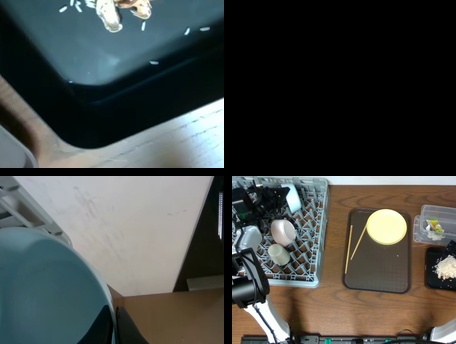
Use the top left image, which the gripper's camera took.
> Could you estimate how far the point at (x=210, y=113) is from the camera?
252 mm, roughly.
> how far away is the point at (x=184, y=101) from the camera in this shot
Depth: 201 mm.
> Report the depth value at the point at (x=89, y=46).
Looks like 215 mm.
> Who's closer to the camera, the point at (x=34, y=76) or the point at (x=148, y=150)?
That's the point at (x=34, y=76).
